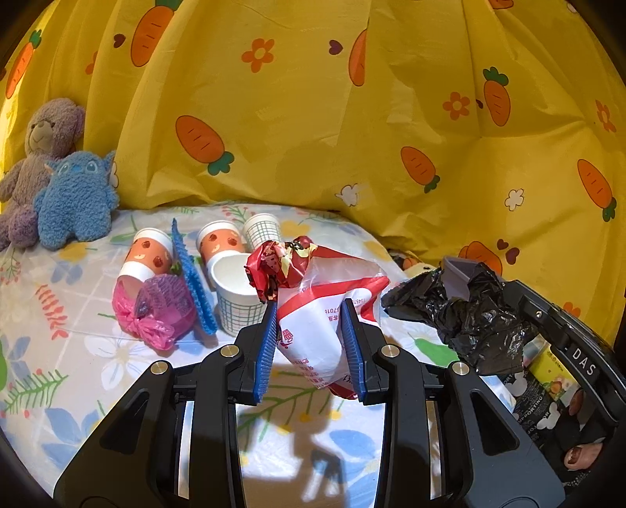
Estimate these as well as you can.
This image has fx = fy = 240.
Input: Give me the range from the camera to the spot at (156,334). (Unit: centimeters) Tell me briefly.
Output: Roughly 18.3 cm from the viewpoint.
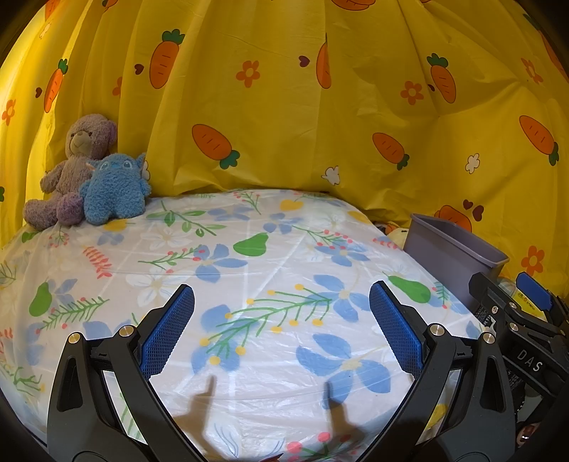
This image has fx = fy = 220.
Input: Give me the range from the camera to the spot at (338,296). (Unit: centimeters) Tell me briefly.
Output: Roughly 28.7 cm from the viewpoint.
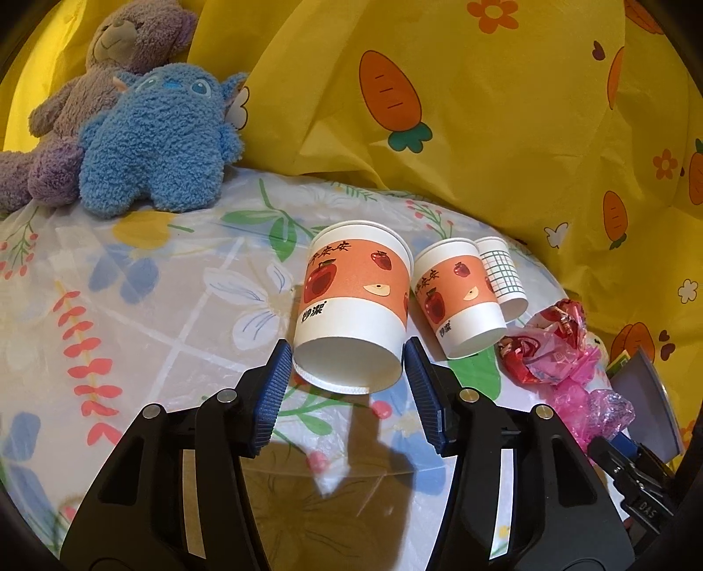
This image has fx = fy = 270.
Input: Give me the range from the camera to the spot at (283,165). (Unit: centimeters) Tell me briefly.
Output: Roughly 29.0 cm from the viewpoint.
